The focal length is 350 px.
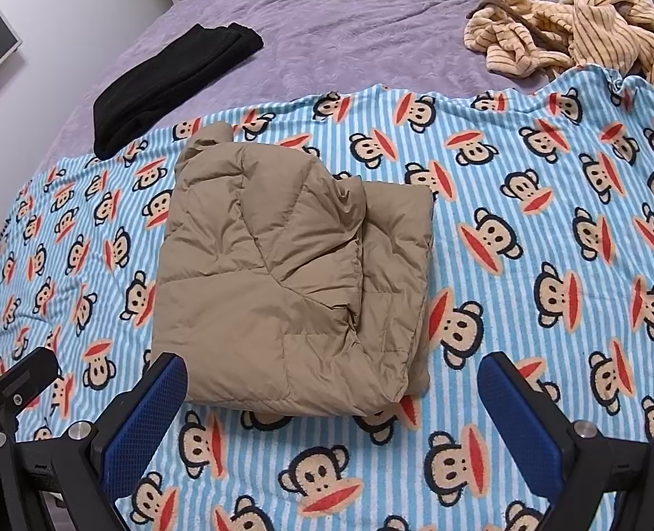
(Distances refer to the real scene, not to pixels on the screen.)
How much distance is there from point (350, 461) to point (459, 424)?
118 millimetres

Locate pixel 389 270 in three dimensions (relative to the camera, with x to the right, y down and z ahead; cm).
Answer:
(5.9, 0.5, 32.2)

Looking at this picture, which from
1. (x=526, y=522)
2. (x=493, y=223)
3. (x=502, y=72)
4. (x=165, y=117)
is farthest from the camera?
(x=165, y=117)

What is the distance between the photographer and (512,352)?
1.091 feet

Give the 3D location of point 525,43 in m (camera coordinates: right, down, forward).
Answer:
(0.386, -0.430, 0.482)

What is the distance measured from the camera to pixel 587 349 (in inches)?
12.29

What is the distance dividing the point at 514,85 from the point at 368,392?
60.6 cm

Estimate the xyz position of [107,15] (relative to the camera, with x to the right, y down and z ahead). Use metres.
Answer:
(-1.267, -1.415, 1.267)

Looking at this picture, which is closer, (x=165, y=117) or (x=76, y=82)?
(x=165, y=117)

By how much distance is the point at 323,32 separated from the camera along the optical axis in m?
0.700

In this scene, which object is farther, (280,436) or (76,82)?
(76,82)

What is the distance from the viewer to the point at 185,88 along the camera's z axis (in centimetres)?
66.5

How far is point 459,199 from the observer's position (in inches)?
17.39

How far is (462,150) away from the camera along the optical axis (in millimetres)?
484

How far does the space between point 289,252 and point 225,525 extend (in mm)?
306

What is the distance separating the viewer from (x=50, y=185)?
0.622 meters

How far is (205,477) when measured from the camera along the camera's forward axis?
32.2 centimetres

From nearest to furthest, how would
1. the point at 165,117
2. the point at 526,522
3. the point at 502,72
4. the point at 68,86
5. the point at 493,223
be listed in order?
the point at 526,522 < the point at 493,223 < the point at 502,72 < the point at 165,117 < the point at 68,86

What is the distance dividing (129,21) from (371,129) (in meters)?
2.022

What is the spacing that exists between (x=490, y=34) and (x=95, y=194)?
87.5 cm

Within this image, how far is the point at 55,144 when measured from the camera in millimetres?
735

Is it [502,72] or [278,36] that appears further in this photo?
[278,36]

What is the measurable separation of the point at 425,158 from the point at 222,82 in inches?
20.09
